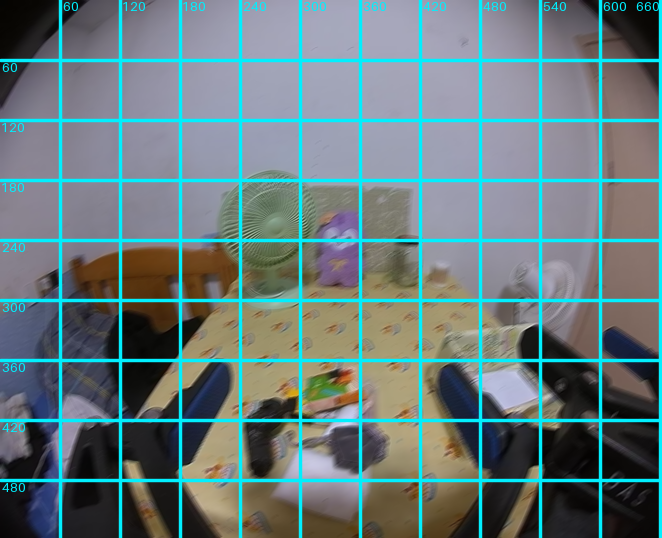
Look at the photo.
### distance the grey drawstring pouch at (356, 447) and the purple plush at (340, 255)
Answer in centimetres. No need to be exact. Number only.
55

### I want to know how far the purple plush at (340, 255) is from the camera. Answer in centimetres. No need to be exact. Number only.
71

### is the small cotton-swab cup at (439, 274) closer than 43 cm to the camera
Nope.

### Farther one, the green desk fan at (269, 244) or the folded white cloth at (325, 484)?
green desk fan

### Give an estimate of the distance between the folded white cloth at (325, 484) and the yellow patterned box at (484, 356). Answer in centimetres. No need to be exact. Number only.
30

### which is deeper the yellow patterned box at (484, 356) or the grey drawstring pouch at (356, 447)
yellow patterned box

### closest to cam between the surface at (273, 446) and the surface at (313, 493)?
surface at (313, 493)

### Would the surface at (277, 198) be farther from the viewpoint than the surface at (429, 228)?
Nope.

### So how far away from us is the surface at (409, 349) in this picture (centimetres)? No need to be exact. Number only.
46

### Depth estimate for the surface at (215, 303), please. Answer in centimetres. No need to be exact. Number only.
87

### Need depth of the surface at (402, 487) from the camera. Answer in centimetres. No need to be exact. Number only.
22

